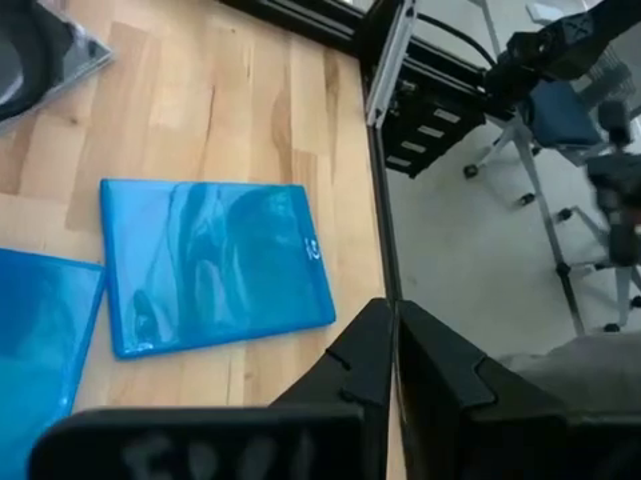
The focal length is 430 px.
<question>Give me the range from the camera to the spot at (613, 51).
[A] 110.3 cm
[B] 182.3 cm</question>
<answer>B</answer>
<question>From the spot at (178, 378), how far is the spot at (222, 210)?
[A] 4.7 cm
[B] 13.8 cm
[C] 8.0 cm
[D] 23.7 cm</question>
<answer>B</answer>
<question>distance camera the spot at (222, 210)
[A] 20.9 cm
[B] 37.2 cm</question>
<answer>B</answer>
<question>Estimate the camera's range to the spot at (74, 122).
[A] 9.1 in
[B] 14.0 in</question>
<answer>B</answer>
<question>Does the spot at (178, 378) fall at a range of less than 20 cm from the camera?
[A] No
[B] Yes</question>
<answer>A</answer>
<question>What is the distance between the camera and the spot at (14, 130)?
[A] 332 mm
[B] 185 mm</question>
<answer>A</answer>
